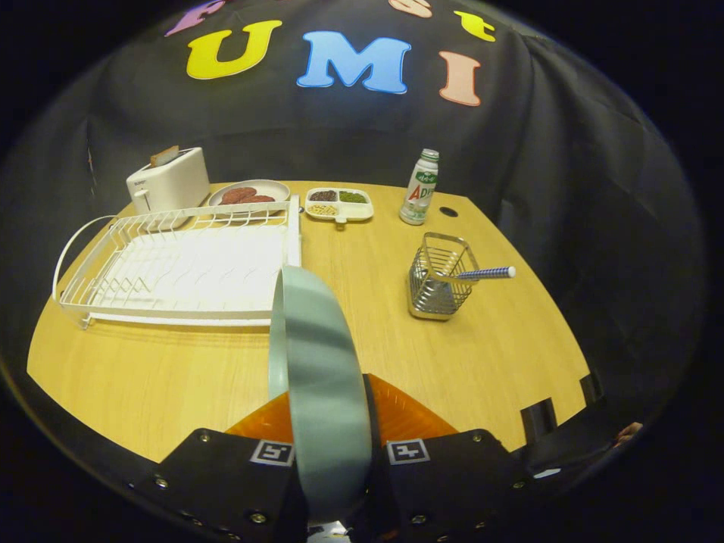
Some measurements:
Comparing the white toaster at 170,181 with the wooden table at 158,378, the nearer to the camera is the wooden table.
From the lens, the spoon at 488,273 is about 23 cm away.
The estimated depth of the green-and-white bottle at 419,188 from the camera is 49 cm.
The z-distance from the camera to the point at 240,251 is 40 cm.
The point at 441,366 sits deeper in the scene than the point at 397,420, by 19 cm.
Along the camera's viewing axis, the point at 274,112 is 60 cm out.
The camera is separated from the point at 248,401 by 21 cm.
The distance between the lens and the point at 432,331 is 32 cm.
